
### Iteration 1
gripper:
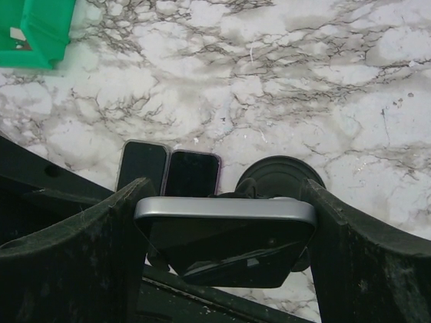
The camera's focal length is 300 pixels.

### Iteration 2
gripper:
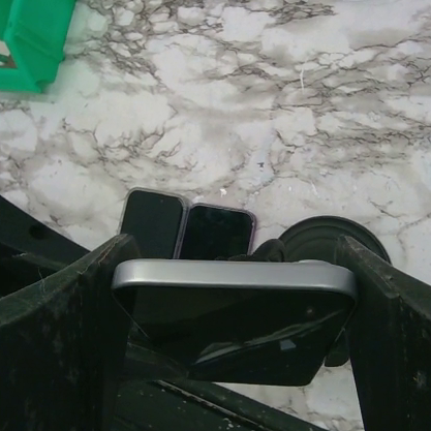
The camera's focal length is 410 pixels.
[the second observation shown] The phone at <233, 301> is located 39 millimetres from the end effector's fingertips.
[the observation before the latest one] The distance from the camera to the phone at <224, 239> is 127 millimetres.
